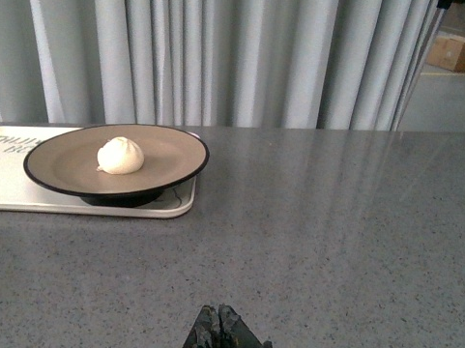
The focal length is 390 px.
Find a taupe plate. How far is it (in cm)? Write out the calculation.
Position in the image: (63, 163)
Edge pixels: (24, 165), (205, 165)
Span in the image = 205 − 24 = 181 px
Real span ≈ 21.1 cm
Depth = focal length × real span ÷ span in the image = 390 × 21.1 ÷ 181 = 45.5 cm
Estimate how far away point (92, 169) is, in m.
0.499
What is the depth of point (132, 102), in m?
0.717
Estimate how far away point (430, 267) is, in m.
0.370
